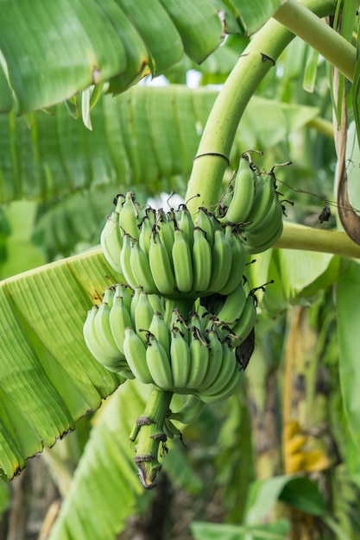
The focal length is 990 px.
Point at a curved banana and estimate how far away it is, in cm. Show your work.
Location: (235, 261)
Opposite edges: (230, 293), (236, 230)
Size in the image = sqrt((236 - 230)**2 + (293 - 230)**2) = 63 px
Physical size ~ 10.8 cm
Distance = focal length * physical size / size in the image = 990 * 10.8 / 63 = 169.7 cm
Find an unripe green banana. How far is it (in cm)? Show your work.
Location: (201, 261)
Opposite edges: (200, 229), (200, 295)
Size in the image = 295 - 229 = 66 px
Physical size ~ 11.0 cm
Distance = focal length * physical size / size in the image = 990 * 11.0 / 66 = 165.0 cm
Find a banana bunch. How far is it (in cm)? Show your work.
Location: (172, 341)
Opposite edges: (84, 329), (234, 348)
Size in the image = sqrt((234 - 84)**2 + (348 - 329)**2) = 151 px
Physical size ~ 25.0 cm
Distance = focal length * physical size / size in the image = 990 * 25.0 / 151 = 163.9 cm
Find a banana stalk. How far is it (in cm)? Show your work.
Location: (151, 436)
Opposite edges: (144, 488), (158, 390)
Size in the image = sqrt((158 - 144)**2 + (488 - 390)**2) = 99 px
Physical size ~ 15.6 cm
Distance = focal length * physical size / size in the image = 990 * 15.6 / 99 = 156.0 cm
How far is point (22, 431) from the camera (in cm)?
208.0
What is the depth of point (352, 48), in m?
1.884
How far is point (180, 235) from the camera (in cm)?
165.0
